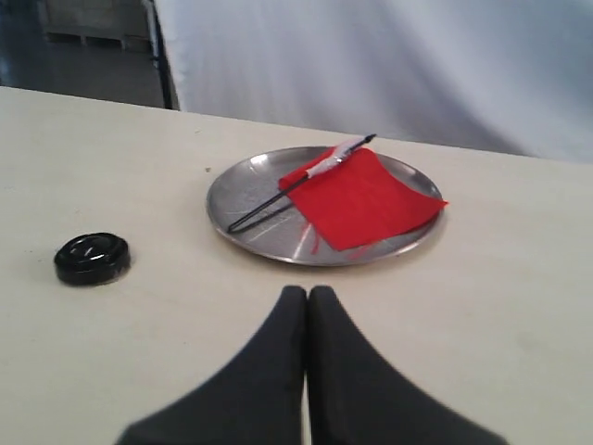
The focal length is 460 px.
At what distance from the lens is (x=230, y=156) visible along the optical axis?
648 millimetres

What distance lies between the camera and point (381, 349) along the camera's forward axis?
34.3 centimetres

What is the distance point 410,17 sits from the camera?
101.4cm

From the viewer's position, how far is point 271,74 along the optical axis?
1159 mm

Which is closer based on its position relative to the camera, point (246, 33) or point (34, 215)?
point (34, 215)

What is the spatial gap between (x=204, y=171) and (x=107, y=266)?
23.1 cm

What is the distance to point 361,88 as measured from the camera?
1116 millimetres

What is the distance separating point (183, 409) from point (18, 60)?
5.316m

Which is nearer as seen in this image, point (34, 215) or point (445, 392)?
point (445, 392)

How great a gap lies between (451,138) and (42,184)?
88.8 cm

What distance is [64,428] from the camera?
287 mm

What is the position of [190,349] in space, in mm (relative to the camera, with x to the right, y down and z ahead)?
(-79, 108, 343)

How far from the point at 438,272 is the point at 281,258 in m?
0.146

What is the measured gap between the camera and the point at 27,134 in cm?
71.8

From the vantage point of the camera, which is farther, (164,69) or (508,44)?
(164,69)

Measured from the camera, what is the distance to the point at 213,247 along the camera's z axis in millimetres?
458

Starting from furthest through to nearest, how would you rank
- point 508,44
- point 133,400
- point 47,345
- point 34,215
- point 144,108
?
point 508,44 > point 144,108 > point 34,215 > point 47,345 > point 133,400

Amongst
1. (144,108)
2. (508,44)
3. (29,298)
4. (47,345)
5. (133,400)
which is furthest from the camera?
(508,44)

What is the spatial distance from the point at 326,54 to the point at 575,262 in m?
0.808

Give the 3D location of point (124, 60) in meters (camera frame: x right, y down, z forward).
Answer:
(-1.665, -1.396, 4.482)

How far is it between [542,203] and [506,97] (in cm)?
59.6

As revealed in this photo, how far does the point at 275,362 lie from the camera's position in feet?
0.258

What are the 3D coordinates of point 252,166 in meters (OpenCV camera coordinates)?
(-0.055, -0.048, 0.584)
